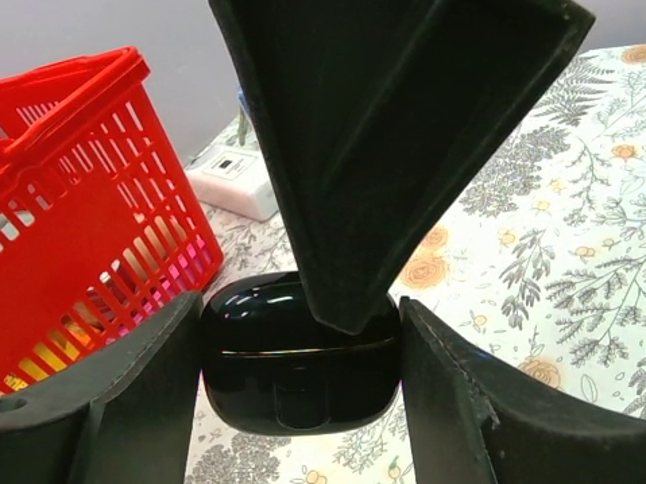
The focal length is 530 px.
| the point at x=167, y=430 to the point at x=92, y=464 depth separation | 37 mm |
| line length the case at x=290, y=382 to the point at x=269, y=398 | 8 mm |
